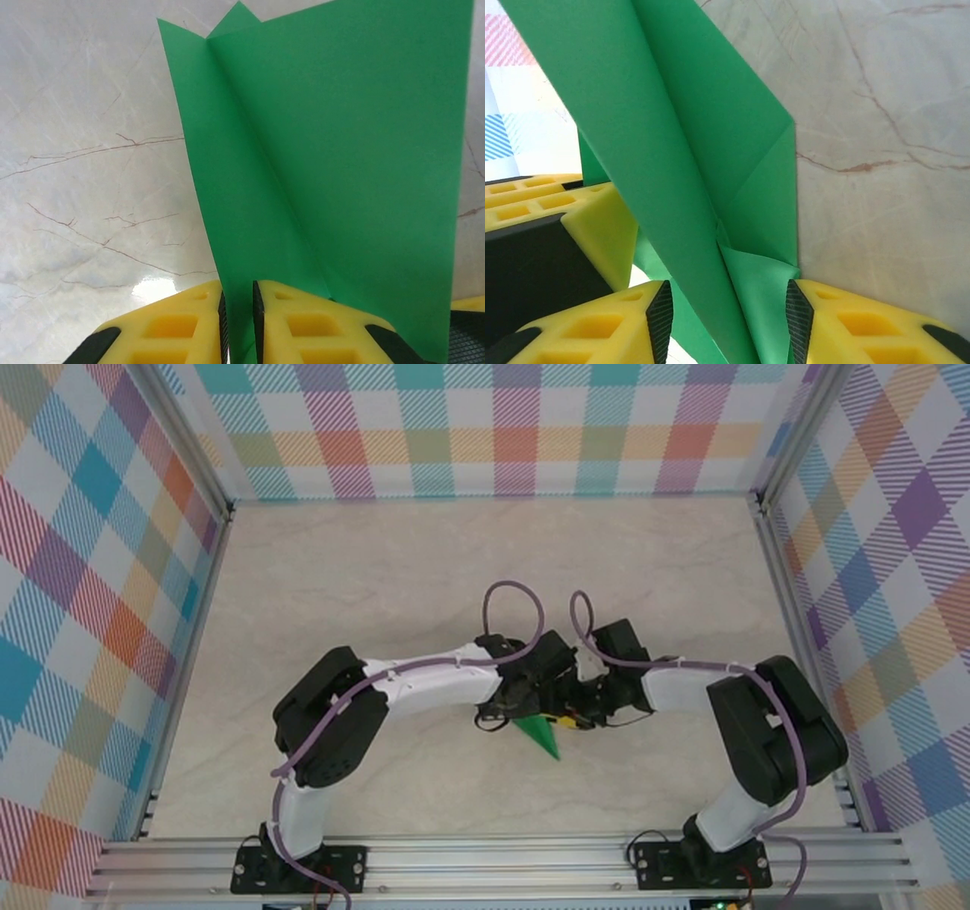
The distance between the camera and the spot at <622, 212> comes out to 106 mm.
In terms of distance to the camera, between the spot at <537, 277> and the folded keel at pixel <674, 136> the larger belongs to the folded keel at pixel <674, 136>.
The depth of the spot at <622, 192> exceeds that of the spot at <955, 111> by 27 mm.
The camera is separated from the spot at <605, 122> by 78 mm.
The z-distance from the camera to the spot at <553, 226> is 79 mm.
